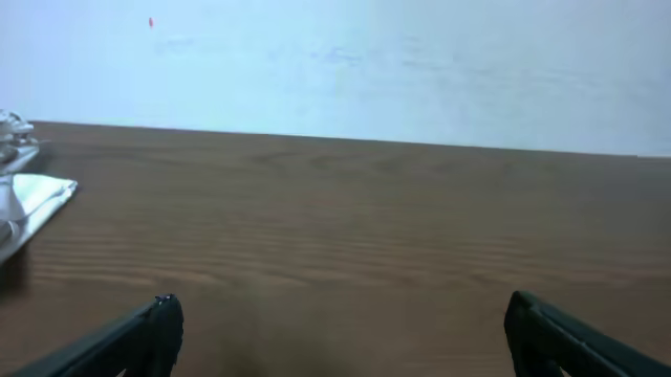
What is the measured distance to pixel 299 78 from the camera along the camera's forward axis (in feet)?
1.868

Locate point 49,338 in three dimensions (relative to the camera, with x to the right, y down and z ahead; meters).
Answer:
(-0.211, 0.110, 0.247)

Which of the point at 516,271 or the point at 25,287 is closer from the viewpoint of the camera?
the point at 25,287

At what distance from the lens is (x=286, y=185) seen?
0.467 meters

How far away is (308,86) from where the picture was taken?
0.579 metres

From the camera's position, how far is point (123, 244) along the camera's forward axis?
0.337 metres

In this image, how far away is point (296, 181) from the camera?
1.570ft

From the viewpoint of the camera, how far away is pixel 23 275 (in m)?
0.293

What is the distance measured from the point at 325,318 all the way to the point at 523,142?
1.944 feet

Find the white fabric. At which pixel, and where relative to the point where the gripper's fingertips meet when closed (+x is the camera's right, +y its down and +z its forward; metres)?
(22, 204), offset (-0.328, -0.018, 0.257)

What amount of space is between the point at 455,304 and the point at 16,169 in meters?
0.512

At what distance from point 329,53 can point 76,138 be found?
0.417 meters

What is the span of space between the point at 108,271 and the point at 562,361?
0.348 m

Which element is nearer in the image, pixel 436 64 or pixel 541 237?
pixel 541 237

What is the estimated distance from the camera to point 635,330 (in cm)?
31.3

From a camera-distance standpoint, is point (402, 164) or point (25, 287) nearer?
point (25, 287)

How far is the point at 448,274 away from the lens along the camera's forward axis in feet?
1.149

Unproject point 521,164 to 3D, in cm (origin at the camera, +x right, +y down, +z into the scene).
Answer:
(33.7, -4.5, 61.9)
